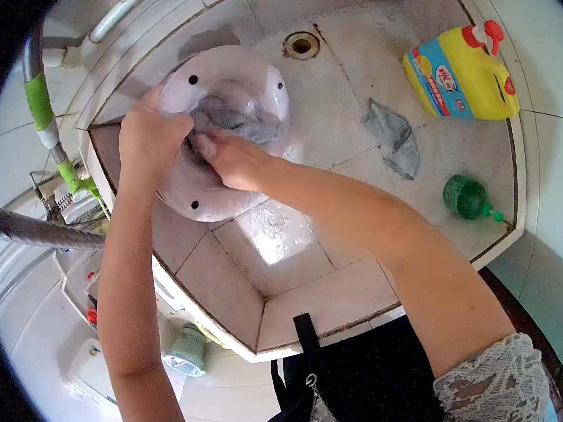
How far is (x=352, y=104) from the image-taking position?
357 mm

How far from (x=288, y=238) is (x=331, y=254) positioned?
102 mm

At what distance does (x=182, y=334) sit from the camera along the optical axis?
1.163 metres

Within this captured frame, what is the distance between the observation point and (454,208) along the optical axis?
14.21 inches

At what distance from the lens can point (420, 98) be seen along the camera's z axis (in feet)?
1.053

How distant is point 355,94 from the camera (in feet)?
1.145

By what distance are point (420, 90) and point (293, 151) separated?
0.937ft

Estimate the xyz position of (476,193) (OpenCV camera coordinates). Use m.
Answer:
(0.394, -0.040, 0.308)

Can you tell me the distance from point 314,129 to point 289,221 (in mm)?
193

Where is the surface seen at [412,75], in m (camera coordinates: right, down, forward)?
(0.240, -0.266, 0.296)

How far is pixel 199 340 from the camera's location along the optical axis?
3.740 ft

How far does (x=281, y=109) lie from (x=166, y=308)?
150.5cm

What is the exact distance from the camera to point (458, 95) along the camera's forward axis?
0.215 m

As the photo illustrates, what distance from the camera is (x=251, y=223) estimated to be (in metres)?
0.459

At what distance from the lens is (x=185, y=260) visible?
1.184 feet

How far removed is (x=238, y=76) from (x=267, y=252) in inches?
14.07

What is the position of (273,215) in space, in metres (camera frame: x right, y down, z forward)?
(-0.016, 0.009, 0.446)
